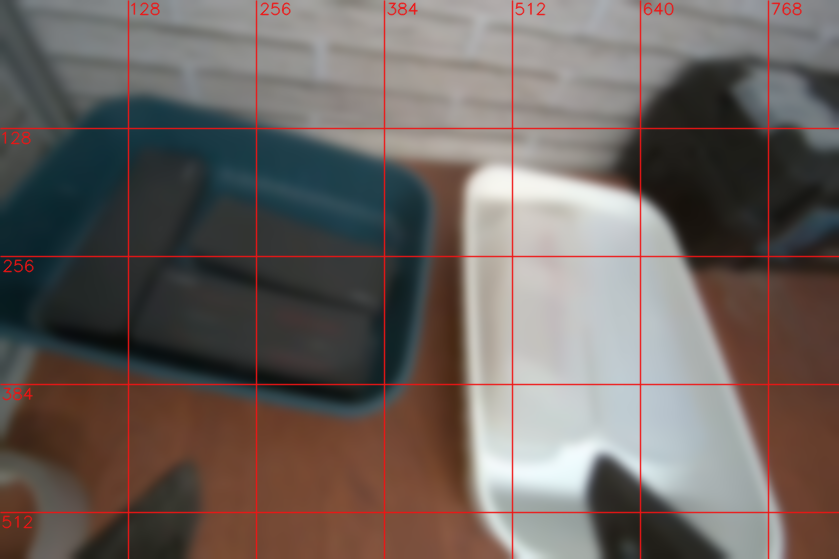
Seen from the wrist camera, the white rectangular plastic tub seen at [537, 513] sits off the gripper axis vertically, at 248 mm down.
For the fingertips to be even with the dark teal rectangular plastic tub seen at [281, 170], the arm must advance 376 mm.
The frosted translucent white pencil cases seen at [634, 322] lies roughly 332 mm from the fingertips.
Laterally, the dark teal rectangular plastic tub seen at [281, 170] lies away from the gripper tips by 132 mm to the left.
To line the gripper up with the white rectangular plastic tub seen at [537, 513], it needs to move 118 mm to the right.
